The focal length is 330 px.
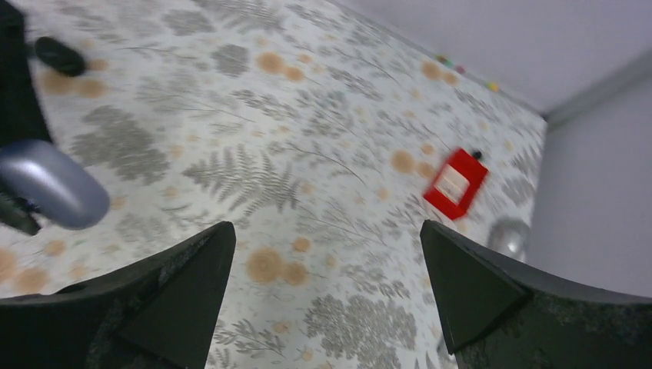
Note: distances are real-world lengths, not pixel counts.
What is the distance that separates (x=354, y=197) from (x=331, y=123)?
0.407ft

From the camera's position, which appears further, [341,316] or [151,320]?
[341,316]

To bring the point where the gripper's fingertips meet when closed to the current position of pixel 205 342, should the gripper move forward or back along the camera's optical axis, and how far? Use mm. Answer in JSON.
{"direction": "back", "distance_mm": 34}

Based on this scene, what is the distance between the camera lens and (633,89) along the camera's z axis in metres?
0.518

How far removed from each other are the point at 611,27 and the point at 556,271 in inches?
14.72

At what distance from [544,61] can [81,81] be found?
0.727 metres

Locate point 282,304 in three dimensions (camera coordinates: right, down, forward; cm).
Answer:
(-5.9, 14.6, 41.9)

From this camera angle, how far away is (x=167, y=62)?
0.483 metres

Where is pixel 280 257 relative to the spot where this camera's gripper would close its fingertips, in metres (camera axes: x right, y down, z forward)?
(-0.063, 0.072, 0.287)

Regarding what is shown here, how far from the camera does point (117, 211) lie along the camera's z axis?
0.404 metres

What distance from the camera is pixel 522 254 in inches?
19.26

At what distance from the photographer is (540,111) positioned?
656mm

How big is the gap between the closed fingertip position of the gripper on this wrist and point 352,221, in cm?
33.1

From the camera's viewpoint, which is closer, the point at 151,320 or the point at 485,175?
the point at 151,320

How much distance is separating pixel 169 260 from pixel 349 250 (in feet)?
1.246

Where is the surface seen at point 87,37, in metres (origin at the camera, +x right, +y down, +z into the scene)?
(-0.342, -0.214, 0.465)

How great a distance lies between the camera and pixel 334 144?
0.509m

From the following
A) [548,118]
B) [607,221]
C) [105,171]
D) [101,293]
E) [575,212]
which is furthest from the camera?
[548,118]

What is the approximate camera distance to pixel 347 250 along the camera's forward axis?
18.19 inches

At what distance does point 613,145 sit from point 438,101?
273 mm

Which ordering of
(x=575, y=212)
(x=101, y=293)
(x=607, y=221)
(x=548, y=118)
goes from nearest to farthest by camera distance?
1. (x=101, y=293)
2. (x=607, y=221)
3. (x=575, y=212)
4. (x=548, y=118)

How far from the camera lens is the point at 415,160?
0.537 metres

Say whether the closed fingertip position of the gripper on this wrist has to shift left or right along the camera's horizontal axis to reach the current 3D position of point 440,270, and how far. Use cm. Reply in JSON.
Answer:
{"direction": "right", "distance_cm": 4.3}

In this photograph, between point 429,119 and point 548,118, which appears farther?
point 548,118

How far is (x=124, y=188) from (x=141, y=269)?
385 millimetres

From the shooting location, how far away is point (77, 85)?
0.440 m

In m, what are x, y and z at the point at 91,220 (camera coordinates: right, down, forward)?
(-0.148, 0.020, 0.204)
